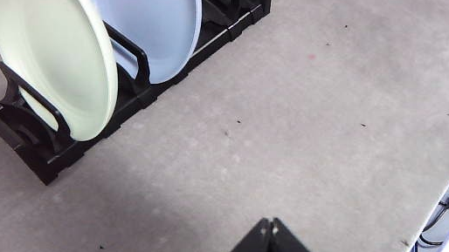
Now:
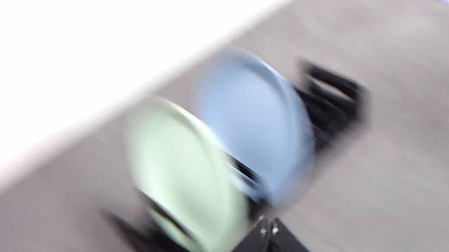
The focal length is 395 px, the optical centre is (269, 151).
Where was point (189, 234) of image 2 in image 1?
[52, 109]
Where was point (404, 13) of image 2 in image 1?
out of view
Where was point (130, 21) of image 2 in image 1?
out of view
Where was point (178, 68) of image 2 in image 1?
out of view
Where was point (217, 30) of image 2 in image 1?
out of view
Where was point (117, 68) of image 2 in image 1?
out of view
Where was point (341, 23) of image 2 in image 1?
out of view
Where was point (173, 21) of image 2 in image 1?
out of view
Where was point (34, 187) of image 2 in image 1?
out of view
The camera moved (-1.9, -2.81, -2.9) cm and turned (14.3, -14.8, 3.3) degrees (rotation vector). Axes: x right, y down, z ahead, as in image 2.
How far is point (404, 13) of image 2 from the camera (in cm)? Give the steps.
Same point in image 1: out of view, so can't triangulate
Depth ≈ 89.5 cm
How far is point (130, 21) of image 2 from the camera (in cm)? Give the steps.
Same point in image 1: out of view, so can't triangulate
Depth ≈ 73.1 cm
